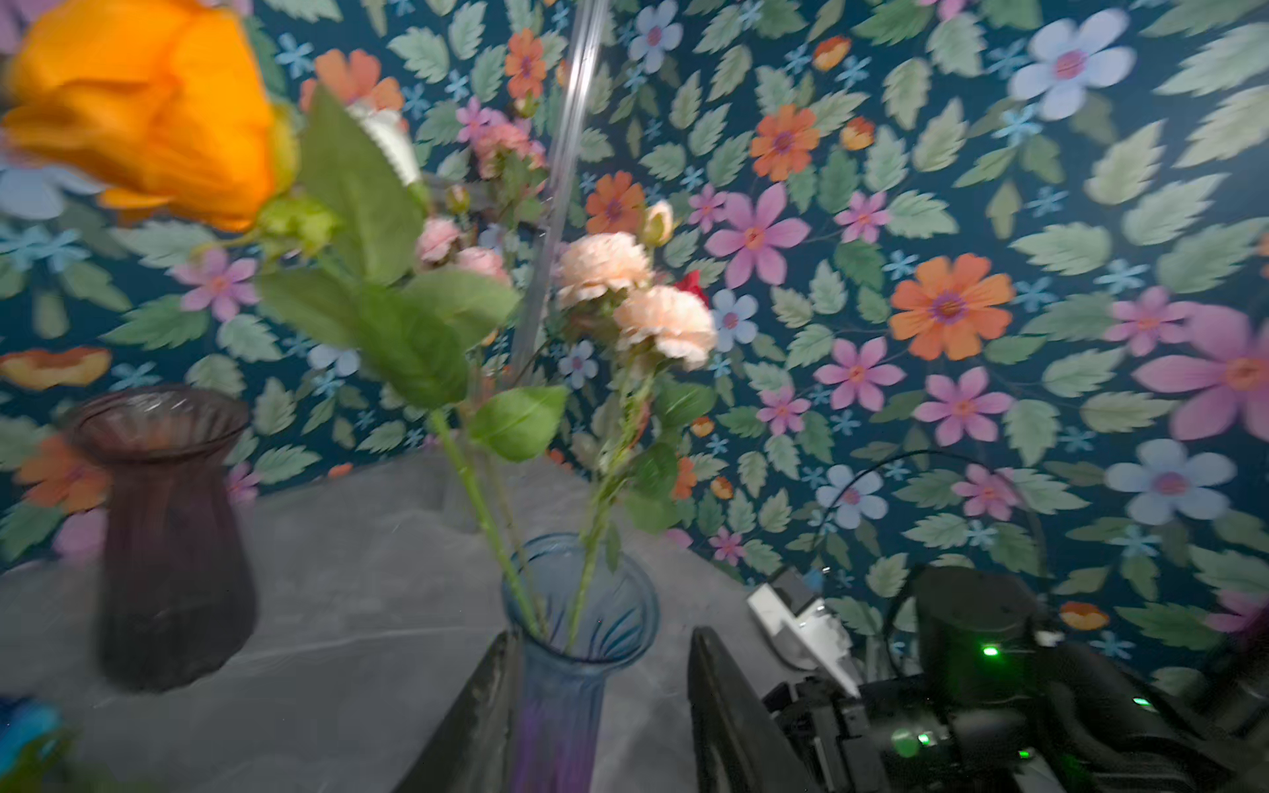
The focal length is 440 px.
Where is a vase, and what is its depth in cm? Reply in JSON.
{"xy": [160, 436], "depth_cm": 32.9}
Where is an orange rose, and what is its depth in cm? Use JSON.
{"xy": [134, 78], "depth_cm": 12.4}
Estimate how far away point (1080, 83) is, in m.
0.46
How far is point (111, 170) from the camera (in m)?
0.13
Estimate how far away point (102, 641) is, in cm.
34.3
